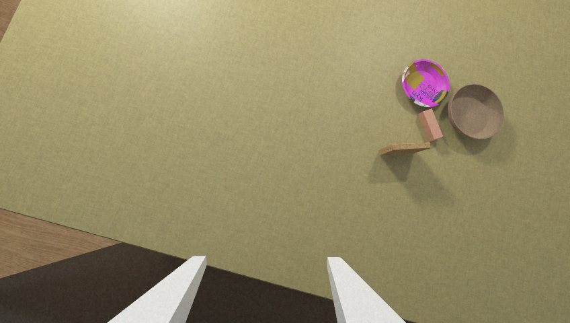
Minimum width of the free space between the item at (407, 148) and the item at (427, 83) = 82 mm
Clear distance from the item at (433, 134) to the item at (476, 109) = 25 mm
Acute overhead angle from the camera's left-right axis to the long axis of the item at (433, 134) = 71°
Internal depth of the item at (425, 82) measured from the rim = 14 mm
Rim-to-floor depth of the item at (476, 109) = 23 mm
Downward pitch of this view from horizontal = 80°
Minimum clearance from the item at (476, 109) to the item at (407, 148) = 83 mm
